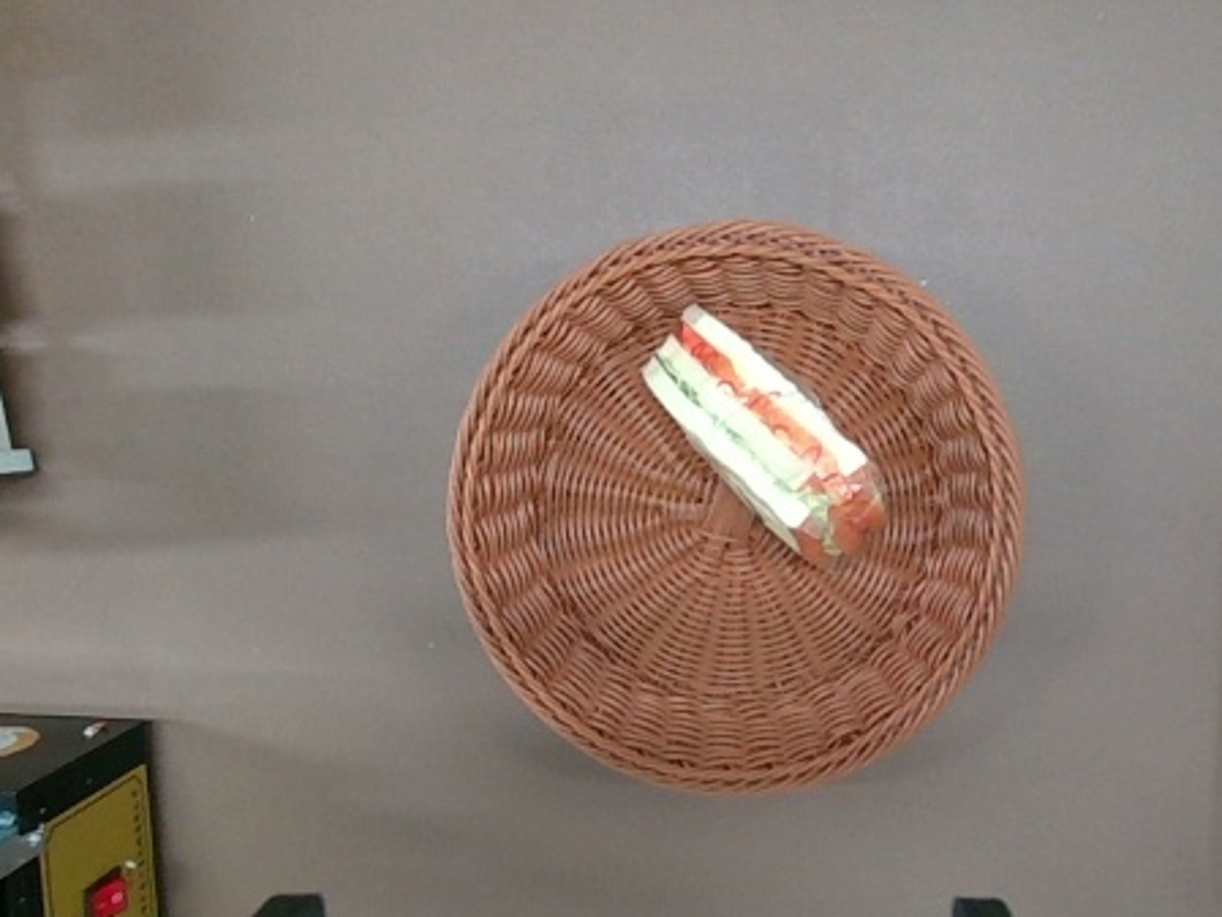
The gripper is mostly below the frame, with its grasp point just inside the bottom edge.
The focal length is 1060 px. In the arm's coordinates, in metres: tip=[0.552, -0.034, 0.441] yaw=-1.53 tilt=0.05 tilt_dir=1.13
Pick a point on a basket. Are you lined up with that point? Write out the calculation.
Basket: at (583, 613)
Where the gripper would land: (733, 558)
Error right in the picture ≈ -0.084 m
Error up in the picture ≈ -0.031 m
Picture right, in the arm's axes = (cos(yaw), sin(yaw)) = (cos(-1.53), sin(-1.53)) = (0.041, -0.999)
Picture up, in the arm's axes = (-sin(yaw), cos(yaw)) = (0.999, 0.041)
Move = error right × picture right + error up × picture up = -0.084 × (0.041, -0.999) + (-0.031) × (0.999, 0.041) = (-0.034, 0.083) m
Goal = tip + move = (0.552, -0.034) + (-0.034, 0.083) = (0.518, 0.049) m
Distance to move = √((-0.034)² + 0.083²) = 0.090 m
Lined up (within 0.02 m)? 0.090 ≥ 0.02, so no
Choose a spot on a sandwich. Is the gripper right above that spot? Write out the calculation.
Sandwich: at (763, 434)
Where the gripper would land: (733, 558)
Error right in the picture ≈ 0.017 m
Error up in the picture ≈ 0.069 m
Picture right, in the arm's axes = (cos(yaw), sin(yaw)) = (cos(-1.53), sin(-1.53)) = (0.041, -0.999)
Picture up, in the arm's axes = (-sin(yaw), cos(yaw)) = (0.999, 0.041)
Move = error right × picture right + error up × picture up = 0.017 × (0.041, -0.999) + 0.069 × (0.999, 0.041) = (0.070, -0.014) m
Goal = tip + move = (0.552, -0.034) + (0.070, -0.014) = (0.622, -0.048) m
Distance to move = √(0.070² + (-0.014)²) = 0.071 m
Lined up (within 0.02 m)? 0.071 ≥ 0.02, so no
